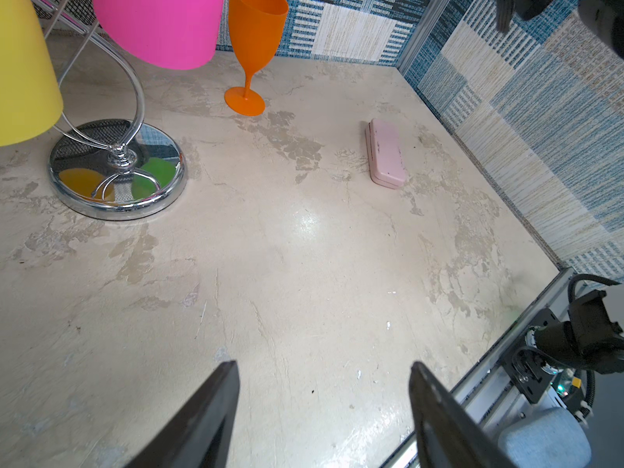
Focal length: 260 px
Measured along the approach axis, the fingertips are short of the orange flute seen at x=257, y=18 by 0.371 metres.
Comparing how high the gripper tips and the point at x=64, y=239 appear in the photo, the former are lower.
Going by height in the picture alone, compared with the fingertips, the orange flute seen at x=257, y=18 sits higher.
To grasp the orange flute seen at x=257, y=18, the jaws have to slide left.
